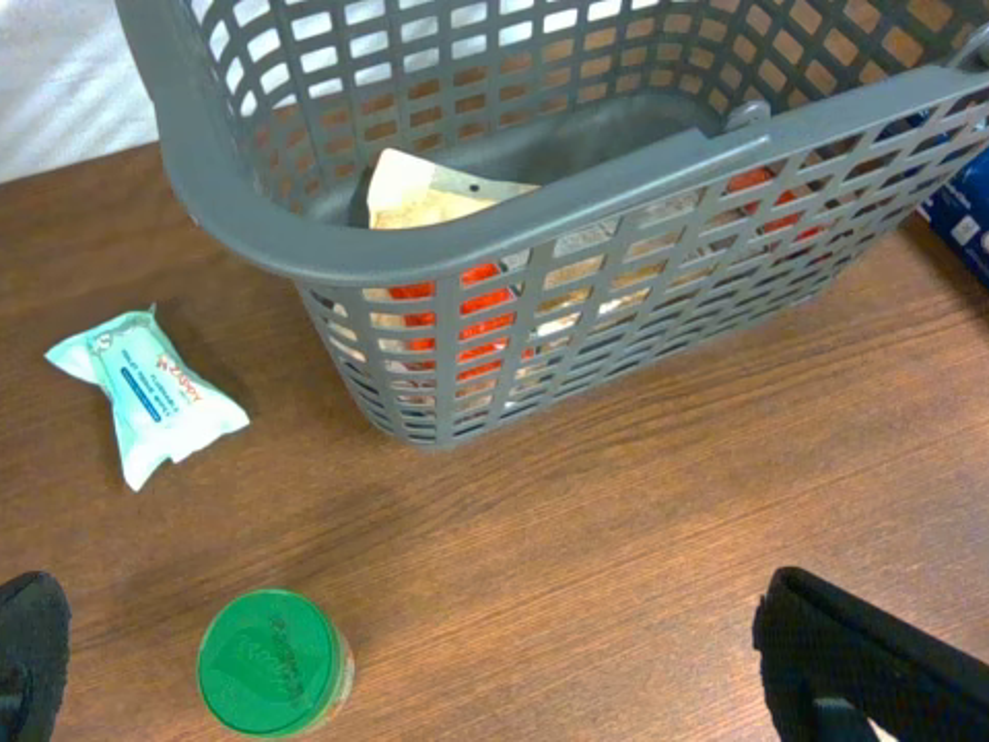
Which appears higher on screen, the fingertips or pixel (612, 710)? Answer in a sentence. In the photo, the fingertips appear higher than pixel (612, 710).
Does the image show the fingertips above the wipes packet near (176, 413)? No.
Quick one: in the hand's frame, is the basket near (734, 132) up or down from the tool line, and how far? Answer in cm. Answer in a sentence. For the arm to point straight at the basket near (734, 132), its up/down shift in the tool frame is 4.8 cm up.
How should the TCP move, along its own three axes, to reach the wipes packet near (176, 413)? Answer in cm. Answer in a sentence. Shift 17.2 cm to the left, 14.6 cm down and 31.3 cm forward.
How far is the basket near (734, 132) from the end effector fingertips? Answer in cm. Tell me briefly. Something like 17.8 cm.
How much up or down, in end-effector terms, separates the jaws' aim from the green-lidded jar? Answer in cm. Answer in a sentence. Nudge it 18.9 cm down.
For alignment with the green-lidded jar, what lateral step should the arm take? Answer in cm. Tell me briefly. Best guess: 7.7 cm to the left.
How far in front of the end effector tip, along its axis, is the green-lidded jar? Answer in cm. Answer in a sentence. That'd be 15.4 cm.
